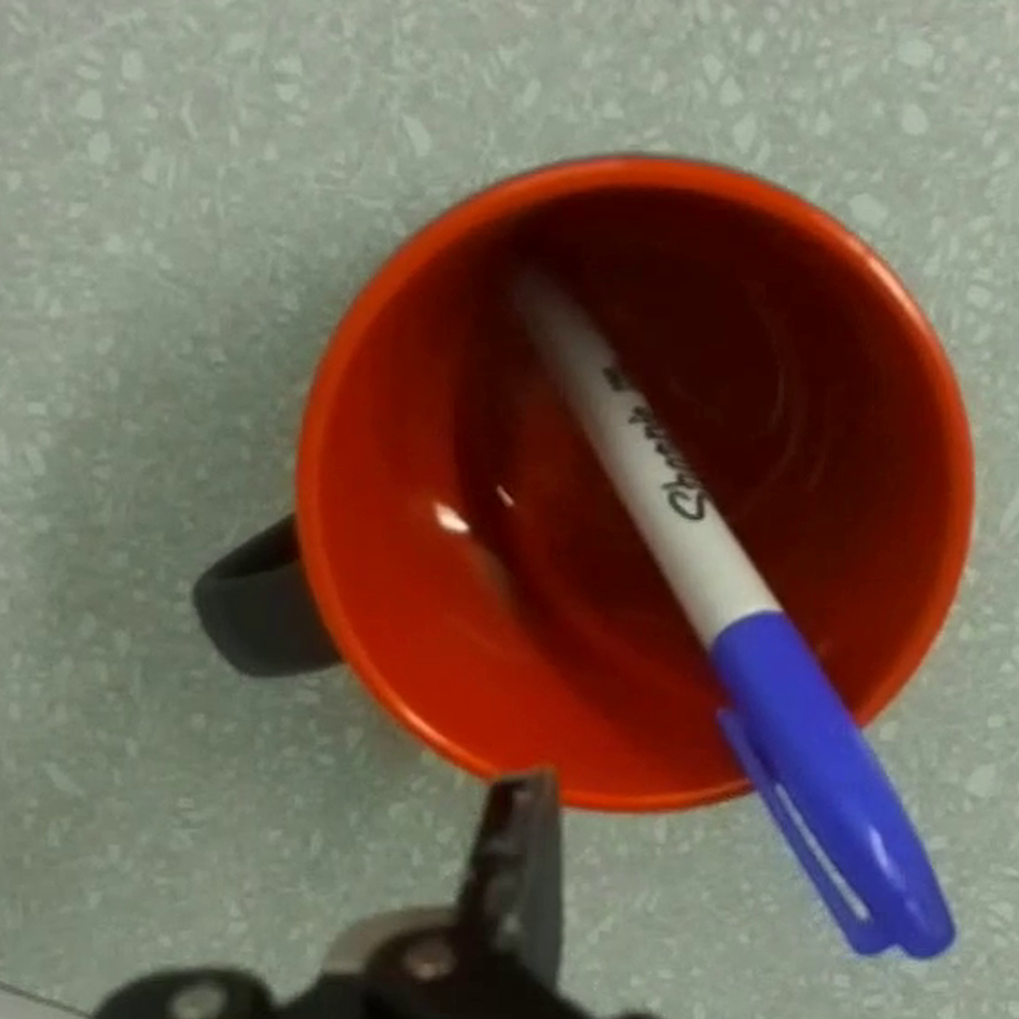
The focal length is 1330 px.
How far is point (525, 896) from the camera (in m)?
0.130
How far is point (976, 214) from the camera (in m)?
0.240
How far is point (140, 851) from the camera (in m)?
0.293
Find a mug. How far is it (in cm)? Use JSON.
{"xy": [453, 572], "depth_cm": 21.9}
